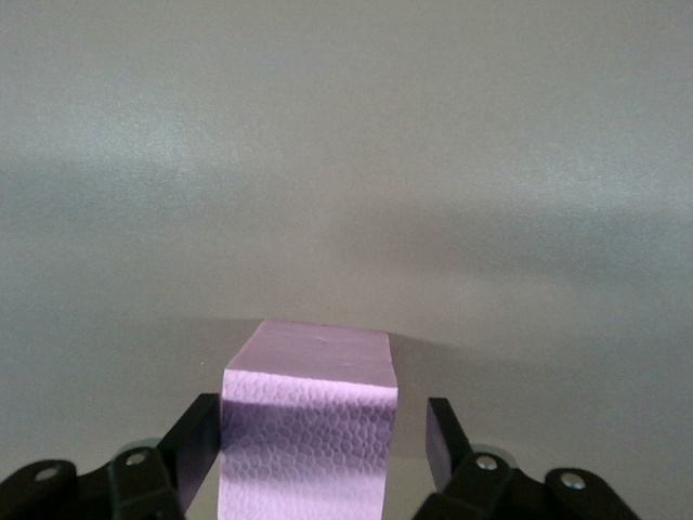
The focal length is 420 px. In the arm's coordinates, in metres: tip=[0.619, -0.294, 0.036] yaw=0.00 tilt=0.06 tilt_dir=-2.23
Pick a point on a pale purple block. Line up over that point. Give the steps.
Pale purple block: at (309, 394)
Where the gripper would land: (323, 423)
Offset right in the picture: about -0.002 m
Offset up in the picture: about 0.022 m
Picture right, in the arm's axes = (cos(yaw), sin(yaw)) = (cos(0.00), sin(0.00)) = (1.000, 0.000)
Picture up, in the arm's axes = (-sin(yaw), cos(yaw)) = (0.000, 1.000)
Move = offset right * picture right + offset up * picture up = -0.002 * (1.000, 0.000) + 0.022 * (0.000, 1.000) = (-0.002, 0.022) m
Goal = tip + move = (0.619, -0.294) + (-0.002, 0.022) = (0.617, -0.272) m
Distance to move = sqrt((-0.002)^2 + 0.022^2) = 0.022 m
Lined up before the move (within 0.02 m)? 0.022 >= 0.02, so no
